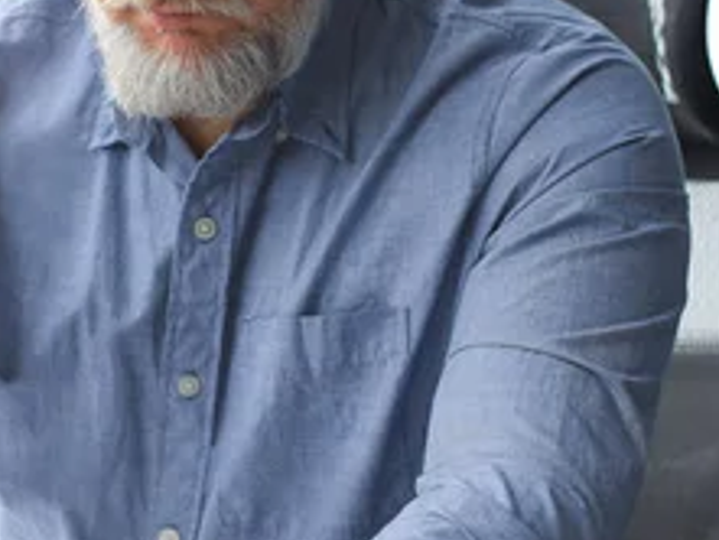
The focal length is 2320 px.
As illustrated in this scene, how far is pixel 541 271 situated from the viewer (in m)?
1.54

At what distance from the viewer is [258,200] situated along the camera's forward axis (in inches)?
68.2

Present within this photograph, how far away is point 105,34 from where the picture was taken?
5.41ft

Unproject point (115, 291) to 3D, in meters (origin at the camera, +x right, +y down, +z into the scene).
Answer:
(-0.18, 0.02, 1.74)

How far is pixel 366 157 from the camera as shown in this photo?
1.72 metres

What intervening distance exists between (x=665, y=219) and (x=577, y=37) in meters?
0.20

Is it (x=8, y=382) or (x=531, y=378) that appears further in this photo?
(x=8, y=382)

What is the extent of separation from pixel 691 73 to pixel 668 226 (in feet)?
1.55

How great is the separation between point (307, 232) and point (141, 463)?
0.71 feet

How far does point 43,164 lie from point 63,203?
0.04 metres

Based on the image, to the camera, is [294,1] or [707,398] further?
[707,398]

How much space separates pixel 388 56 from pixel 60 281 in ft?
0.99

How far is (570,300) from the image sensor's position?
1.52m

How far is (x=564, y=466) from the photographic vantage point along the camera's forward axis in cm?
141

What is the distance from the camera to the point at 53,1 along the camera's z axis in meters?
1.88

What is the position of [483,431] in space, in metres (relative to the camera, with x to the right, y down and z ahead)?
(0.08, 0.10, 1.44)

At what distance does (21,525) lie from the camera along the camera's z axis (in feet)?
5.95

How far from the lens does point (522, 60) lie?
1.72 m

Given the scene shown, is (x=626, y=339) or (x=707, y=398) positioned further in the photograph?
(x=707, y=398)

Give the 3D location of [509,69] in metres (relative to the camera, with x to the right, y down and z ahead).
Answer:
(0.11, -0.15, 1.71)

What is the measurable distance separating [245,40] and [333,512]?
13.8 inches
